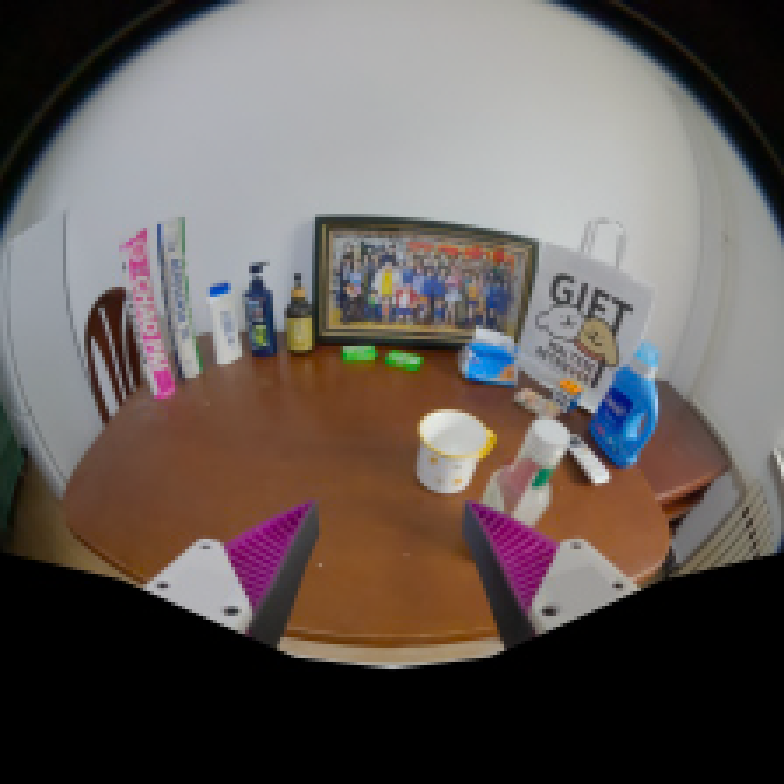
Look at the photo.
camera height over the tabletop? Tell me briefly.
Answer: The lens's height over the tabletop is 35.9 cm.
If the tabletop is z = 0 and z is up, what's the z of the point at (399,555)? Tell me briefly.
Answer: Measured up from the tabletop, the point at (399,555) is at 0.0 cm.
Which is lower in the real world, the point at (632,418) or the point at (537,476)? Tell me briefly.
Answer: Of the point at (632,418) and the point at (537,476), the point at (632,418) is lower.
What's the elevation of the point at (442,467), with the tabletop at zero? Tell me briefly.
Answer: Relative to the tabletop, the height of the point at (442,467) is 6.2 cm.
